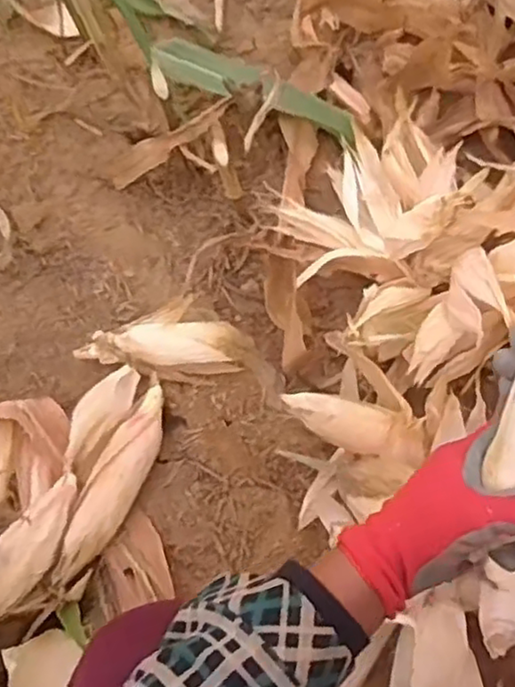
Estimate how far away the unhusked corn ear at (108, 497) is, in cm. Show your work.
Edges: (159, 383), (57, 587)
Physical span ≈ 29.0 cm
Span in pixels = √((159 - 57)² + (587 - 383)²) = 228 px
Focal length ≈ 680 px
Depth = focal length × physical span / span in pixels = 680 × 29.0 / 228 = 86.5 cm
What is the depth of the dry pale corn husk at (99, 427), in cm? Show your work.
Edges: (134, 368), (66, 464)
Physical span ≈ 15.1 cm
Span in pixels = √((134 - 66)² + (464 - 368)²) = 118 px
Depth = focal length × physical span / span in pixels = 680 × 15.1 / 118 = 87.0 cm
